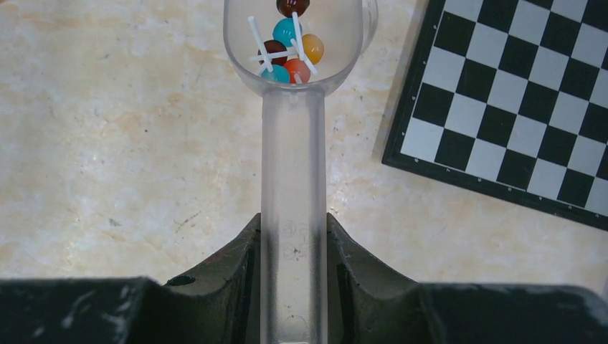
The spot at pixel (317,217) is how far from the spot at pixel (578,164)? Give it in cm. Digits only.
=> 36
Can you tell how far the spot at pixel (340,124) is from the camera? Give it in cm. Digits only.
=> 32
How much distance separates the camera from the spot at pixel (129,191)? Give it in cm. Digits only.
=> 30
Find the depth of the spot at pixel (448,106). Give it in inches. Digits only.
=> 12
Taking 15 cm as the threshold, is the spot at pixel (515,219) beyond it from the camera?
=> yes
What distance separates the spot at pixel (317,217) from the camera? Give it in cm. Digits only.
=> 11
